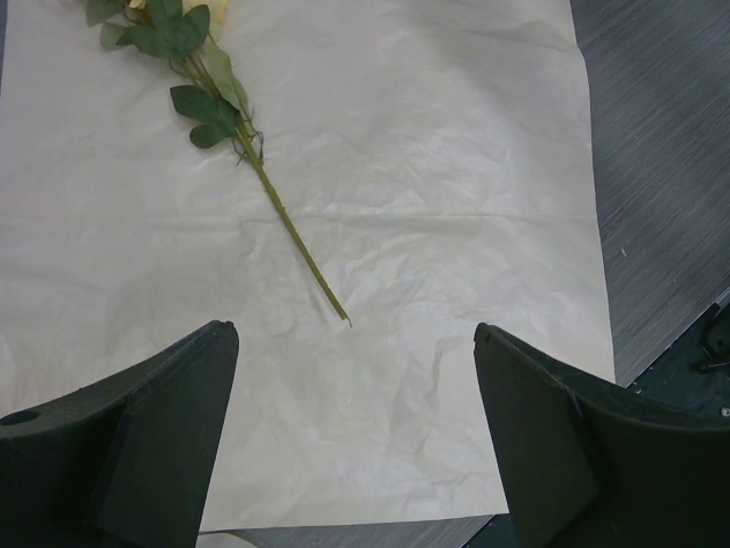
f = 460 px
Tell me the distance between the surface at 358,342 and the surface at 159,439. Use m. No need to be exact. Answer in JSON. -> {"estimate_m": 0.31}
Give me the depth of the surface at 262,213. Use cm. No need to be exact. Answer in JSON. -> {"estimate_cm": 41}
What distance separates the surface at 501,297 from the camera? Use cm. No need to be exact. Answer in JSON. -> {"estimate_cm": 42}
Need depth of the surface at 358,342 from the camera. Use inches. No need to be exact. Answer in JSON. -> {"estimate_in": 16}
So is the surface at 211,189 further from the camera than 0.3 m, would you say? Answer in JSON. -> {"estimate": true}
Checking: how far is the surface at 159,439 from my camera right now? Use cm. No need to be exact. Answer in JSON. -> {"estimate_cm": 9}
